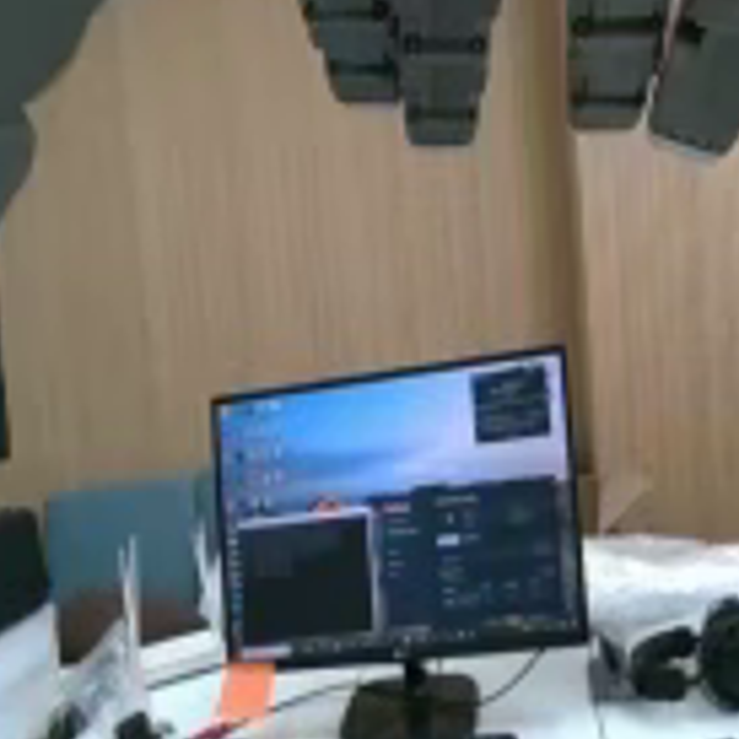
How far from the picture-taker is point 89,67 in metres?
2.772

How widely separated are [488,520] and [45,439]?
89.42 inches

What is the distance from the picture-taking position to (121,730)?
1.086 m

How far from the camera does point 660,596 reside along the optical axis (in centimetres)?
106.8

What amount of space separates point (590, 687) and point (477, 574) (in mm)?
228

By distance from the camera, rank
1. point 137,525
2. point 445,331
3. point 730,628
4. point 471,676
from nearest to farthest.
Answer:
point 730,628, point 471,676, point 137,525, point 445,331

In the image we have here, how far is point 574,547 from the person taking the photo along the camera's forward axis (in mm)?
1017

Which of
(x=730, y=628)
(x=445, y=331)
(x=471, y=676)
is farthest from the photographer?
(x=445, y=331)

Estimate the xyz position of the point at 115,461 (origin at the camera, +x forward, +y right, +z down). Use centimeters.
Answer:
(283.1, -95.6, 26.4)

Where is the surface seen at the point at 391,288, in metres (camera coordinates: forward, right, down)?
(2.752, 0.083, -0.224)

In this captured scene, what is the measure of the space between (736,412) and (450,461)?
5.973 ft

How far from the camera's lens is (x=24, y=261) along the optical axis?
2.815 meters

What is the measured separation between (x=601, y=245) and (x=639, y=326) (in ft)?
0.813

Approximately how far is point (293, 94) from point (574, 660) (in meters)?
2.014

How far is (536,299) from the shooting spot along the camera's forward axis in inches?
106.86

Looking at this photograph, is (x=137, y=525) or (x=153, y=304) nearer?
(x=137, y=525)

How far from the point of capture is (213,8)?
8.992 feet

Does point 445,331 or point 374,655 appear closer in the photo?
point 374,655

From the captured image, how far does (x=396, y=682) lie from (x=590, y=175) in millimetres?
1674

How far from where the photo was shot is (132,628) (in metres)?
1.245

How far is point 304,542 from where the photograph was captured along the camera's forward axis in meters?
1.101

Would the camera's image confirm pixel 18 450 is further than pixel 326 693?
Yes

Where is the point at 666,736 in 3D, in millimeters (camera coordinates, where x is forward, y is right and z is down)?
(939, 390, 363)
